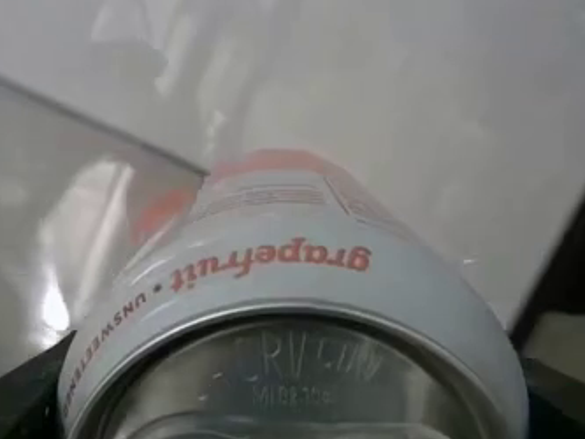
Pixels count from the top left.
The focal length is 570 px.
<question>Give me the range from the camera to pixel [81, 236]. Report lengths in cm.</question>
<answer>31.7 centimetres or so.</answer>
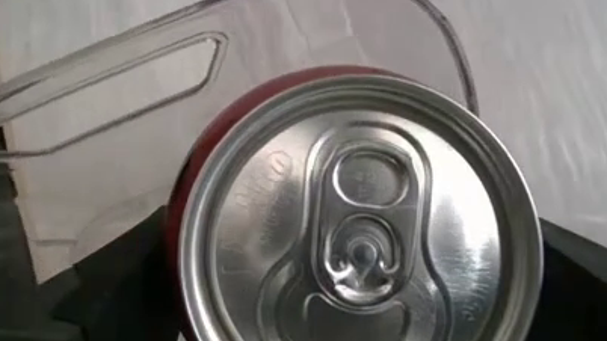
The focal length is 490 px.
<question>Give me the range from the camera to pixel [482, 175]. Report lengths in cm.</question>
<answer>7.7 centimetres or so.</answer>
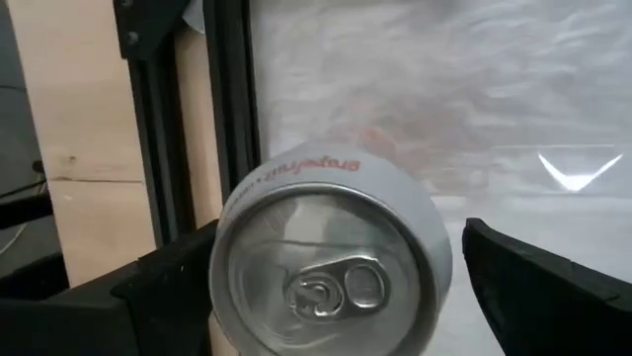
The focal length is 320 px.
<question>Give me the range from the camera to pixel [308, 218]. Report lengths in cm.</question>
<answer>7.7 centimetres or so.</answer>
